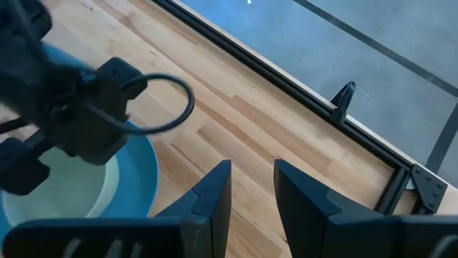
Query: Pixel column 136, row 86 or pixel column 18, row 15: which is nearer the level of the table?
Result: pixel column 136, row 86
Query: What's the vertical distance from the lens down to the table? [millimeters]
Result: around 418 millimeters
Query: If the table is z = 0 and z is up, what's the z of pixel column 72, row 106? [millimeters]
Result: around 265 millimeters
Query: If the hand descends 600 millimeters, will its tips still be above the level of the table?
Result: no
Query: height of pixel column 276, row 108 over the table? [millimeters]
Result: around 0 millimeters
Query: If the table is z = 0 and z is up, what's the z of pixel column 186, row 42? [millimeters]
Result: around 0 millimeters
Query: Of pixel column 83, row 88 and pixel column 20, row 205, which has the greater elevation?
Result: pixel column 83, row 88
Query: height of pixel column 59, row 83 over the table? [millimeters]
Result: around 280 millimeters
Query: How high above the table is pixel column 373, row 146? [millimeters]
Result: around 18 millimeters
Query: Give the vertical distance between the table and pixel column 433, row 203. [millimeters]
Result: around 19 millimeters
